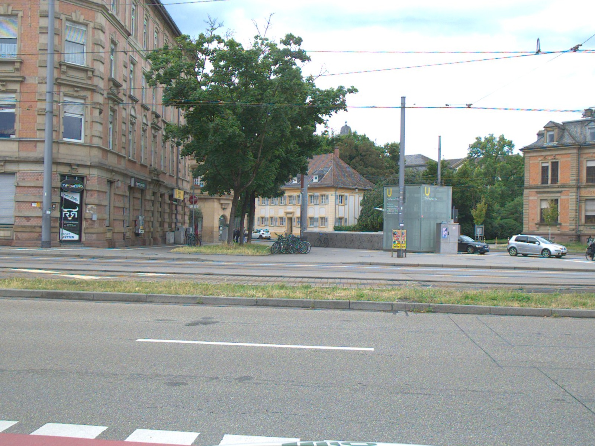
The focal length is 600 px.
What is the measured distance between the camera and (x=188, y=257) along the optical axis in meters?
25.7

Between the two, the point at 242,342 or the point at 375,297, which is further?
the point at 375,297

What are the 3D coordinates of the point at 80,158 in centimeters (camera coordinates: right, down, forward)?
(-1059, -301, 2934)

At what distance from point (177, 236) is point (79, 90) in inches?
770

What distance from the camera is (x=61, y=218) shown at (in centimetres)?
2904

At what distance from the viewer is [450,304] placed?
33.0ft

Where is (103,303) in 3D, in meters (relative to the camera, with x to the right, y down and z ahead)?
(-3.43, 1.35, 10.62)

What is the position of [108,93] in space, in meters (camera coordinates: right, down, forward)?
(-9.91, -6.45, 31.38)

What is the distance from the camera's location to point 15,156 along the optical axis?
28.3 metres

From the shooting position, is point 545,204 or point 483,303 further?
point 545,204

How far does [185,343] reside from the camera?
7.40 metres

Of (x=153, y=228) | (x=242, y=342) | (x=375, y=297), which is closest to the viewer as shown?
(x=242, y=342)

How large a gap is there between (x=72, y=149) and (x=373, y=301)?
75.5 feet

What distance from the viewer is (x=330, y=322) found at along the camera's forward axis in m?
8.85

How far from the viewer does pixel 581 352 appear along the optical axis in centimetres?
715

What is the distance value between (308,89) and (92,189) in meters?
11.7

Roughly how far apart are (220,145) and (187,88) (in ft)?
9.93

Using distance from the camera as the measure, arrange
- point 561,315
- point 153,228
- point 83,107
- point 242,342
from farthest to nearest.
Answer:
point 153,228 → point 83,107 → point 561,315 → point 242,342

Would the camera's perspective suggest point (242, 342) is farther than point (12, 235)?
No

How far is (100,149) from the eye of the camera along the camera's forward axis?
3026 centimetres

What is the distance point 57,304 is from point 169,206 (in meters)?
35.8

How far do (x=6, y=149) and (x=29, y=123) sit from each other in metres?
1.60

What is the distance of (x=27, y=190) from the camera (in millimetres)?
28434
